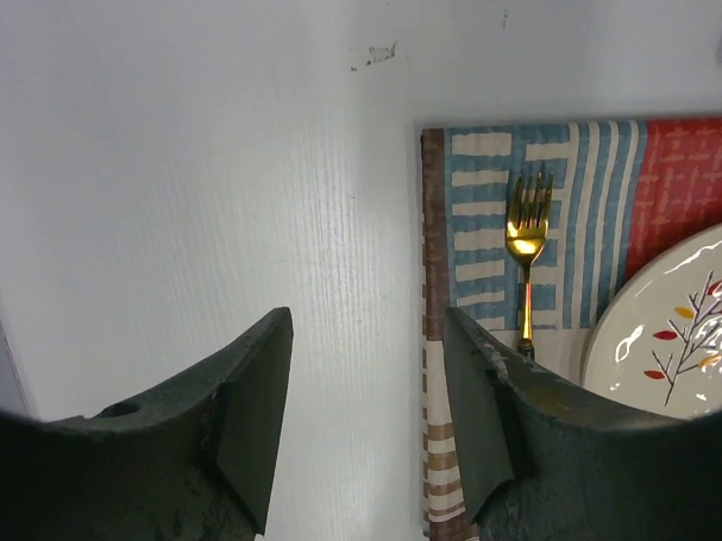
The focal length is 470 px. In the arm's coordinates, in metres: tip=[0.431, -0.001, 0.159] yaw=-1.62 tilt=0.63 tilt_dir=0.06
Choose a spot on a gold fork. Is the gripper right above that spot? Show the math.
Gold fork: pixel (527, 208)
Where the gripper would land: (385, 228)
Error right in the image ≈ 0.082 m
Error up in the image ≈ 0.013 m
Image right, in the arm's axes = (cos(yaw), sin(yaw)) = (cos(-1.62), sin(-1.62)) = (-0.049, -0.999)
Image up, in the arm's axes = (-sin(yaw), cos(yaw)) = (0.999, -0.049)
Move = error right × image right + error up × image up = 0.082 × (-0.049, -0.999) + 0.013 × (0.999, -0.049) = (0.009, -0.083) m
Goal = tip + move = (0.431, -0.001) + (0.009, -0.083) = (0.440, -0.084) m
Distance to move = √(0.009² + (-0.083)²) = 0.083 m
Lined up (within 0.02 m)? 0.083 ≥ 0.02, so no
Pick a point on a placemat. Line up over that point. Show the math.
Placemat: pixel (639, 184)
Where the gripper would land: (385, 228)
Error right in the image ≈ 0.144 m
Error up in the image ≈ 0.027 m
Image right, in the arm's axes = (cos(yaw), sin(yaw)) = (cos(-1.62), sin(-1.62)) = (-0.049, -0.999)
Image up, in the arm's axes = (-sin(yaw), cos(yaw)) = (0.999, -0.049)
Move = error right × image right + error up × image up = 0.144 × (-0.049, -0.999) + 0.027 × (0.999, -0.049) = (0.020, -0.145) m
Goal = tip + move = (0.431, -0.001) + (0.020, -0.145) = (0.451, -0.146) m
Distance to move = √(0.020² + (-0.145)²) = 0.146 m
Lined up before the move (within 0.02 m)? 0.146 ≥ 0.02, so no
